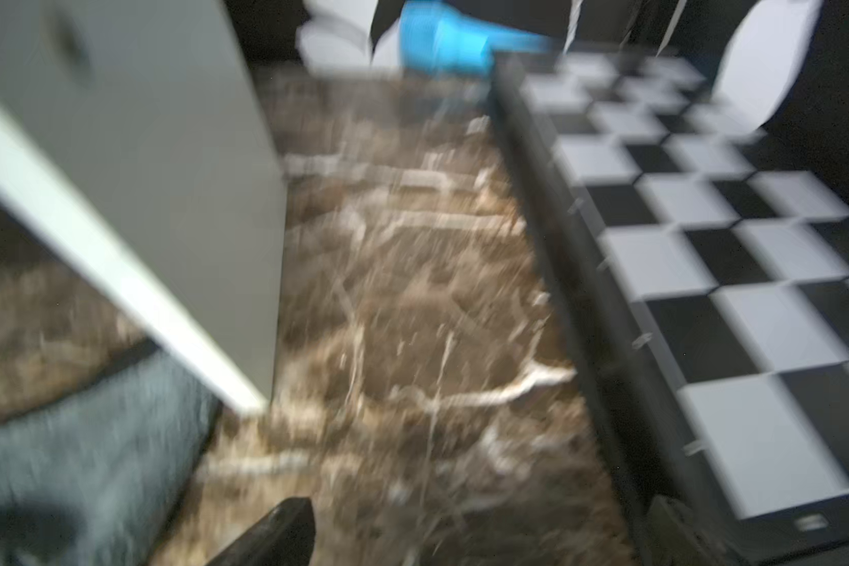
How far is it, along the gripper's heading, from the fingertips to the black-and-grey checkered board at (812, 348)? 6.3 cm
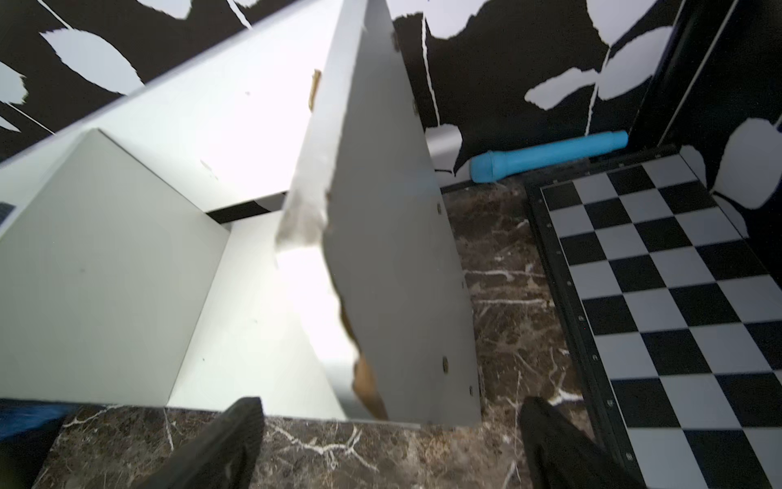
How far is it, along the gripper's heading, from the fingertips to the black-and-grey checkered board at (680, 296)? 17.3 cm
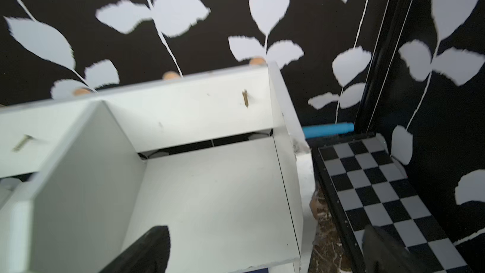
How far is it, along the gripper's heading, from the fingertips to the black-and-grey checkered board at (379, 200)? 24.6 cm
